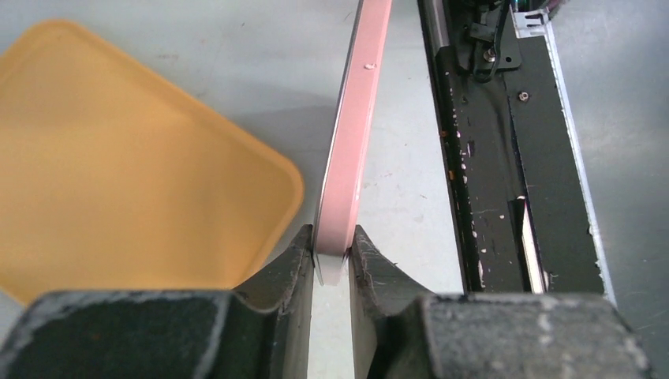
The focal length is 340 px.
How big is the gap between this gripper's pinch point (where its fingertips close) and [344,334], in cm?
18.8

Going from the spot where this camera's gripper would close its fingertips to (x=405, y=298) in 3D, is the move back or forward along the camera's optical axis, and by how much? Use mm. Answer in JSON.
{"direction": "back", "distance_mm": 78}

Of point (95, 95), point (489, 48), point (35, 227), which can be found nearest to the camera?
point (35, 227)

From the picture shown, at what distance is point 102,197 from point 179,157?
0.07 m

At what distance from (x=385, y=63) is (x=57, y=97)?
32.0 cm

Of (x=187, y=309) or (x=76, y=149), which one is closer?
(x=187, y=309)

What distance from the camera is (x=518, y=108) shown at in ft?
1.14

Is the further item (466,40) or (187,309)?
(466,40)

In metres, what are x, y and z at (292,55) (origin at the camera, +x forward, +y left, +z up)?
(0.346, 0.046, 0.138)

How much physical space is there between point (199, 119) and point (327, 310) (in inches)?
8.48

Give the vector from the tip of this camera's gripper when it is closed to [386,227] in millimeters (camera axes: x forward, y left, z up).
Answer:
(172, -49, -18)

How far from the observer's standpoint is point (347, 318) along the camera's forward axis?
304mm

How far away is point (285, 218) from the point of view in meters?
0.31

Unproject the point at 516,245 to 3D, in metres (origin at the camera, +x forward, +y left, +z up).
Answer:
(0.326, -0.173, -0.054)

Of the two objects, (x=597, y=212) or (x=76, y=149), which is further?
(x=597, y=212)

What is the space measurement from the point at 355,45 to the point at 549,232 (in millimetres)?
299

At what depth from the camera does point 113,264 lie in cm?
29.4

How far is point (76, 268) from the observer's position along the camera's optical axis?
0.29m

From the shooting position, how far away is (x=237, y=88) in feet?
1.10

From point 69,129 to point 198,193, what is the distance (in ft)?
0.45

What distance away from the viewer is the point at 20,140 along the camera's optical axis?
0.31m

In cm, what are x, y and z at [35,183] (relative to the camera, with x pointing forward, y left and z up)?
(30.2, 27.1, 0.6)

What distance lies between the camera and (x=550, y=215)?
0.33 meters

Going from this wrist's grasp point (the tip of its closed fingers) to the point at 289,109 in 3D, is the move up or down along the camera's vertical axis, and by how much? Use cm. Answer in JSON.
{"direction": "up", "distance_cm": 9.8}

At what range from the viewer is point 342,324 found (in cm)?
30.2

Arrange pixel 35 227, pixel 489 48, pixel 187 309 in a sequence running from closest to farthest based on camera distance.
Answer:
1. pixel 187 309
2. pixel 35 227
3. pixel 489 48

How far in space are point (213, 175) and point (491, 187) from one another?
270mm
